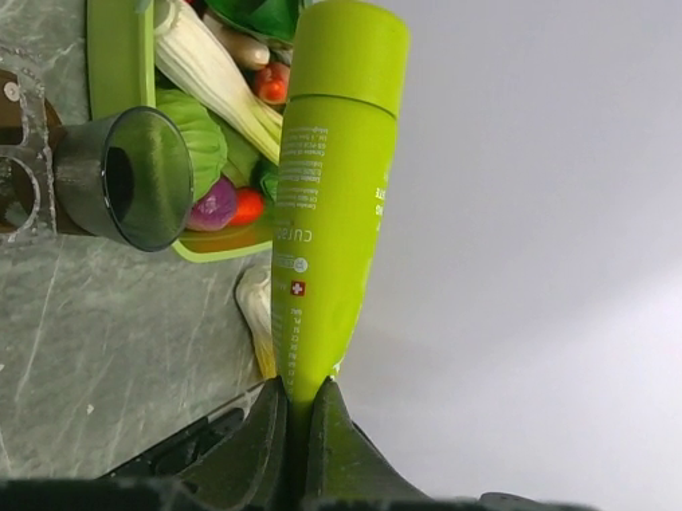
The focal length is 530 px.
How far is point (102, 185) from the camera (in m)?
0.272
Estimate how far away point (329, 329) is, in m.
0.129
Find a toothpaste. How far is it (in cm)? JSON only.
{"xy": [330, 201], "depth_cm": 12.2}
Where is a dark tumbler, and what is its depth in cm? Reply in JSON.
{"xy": [130, 179], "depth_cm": 34.8}
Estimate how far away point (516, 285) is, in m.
0.778
